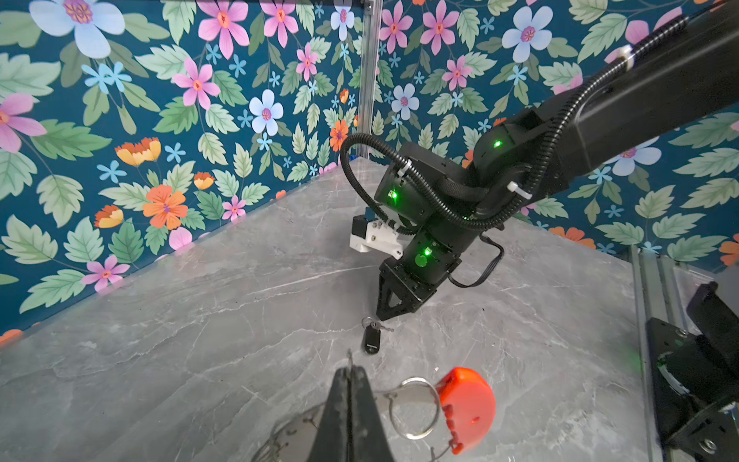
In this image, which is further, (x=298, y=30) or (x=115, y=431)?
(x=298, y=30)

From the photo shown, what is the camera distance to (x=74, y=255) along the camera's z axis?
1.249 feet

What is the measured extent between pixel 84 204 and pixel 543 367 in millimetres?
713

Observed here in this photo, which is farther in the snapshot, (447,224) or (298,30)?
(298,30)

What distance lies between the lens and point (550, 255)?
57.5 centimetres

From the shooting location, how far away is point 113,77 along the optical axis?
350 mm

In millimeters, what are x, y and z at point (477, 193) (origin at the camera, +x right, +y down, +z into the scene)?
(100, -33, 254)

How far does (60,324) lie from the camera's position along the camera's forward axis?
355mm

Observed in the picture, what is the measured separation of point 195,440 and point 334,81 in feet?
2.39

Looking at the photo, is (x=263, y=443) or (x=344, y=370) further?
(x=263, y=443)

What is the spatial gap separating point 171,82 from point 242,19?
6.62 inches

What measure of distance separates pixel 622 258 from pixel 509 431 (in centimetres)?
52.2

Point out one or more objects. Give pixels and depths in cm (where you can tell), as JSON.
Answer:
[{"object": "bright red segment", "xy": [467, 406]}, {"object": "keys", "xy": [371, 341], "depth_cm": 38.2}]

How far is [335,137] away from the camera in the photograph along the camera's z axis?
78.3 centimetres

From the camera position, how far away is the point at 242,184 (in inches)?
22.91

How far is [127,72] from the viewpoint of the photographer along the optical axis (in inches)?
14.18

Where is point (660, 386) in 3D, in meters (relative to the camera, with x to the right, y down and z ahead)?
(0.391, 0.196, 0.380)

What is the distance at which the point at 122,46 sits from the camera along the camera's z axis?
1.138 feet
